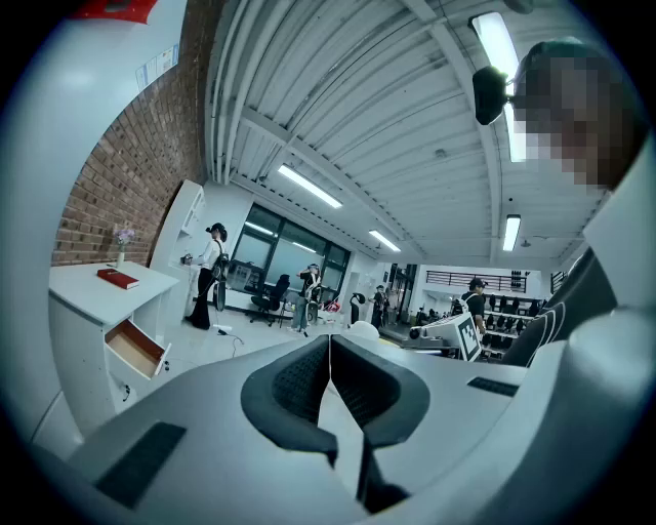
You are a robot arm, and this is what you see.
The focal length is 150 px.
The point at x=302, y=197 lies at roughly three hundred sixty-six centimetres from the camera.
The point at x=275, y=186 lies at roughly three hundred forty-two centimetres from the camera.
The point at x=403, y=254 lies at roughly four hundred seventy-six centimetres from the camera.
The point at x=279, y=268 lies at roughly four hundred thirty-three centimetres from the camera.
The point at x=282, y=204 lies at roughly three hundred eighty-five centimetres from the camera.
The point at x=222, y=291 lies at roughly two hundred twelve centimetres from the camera.
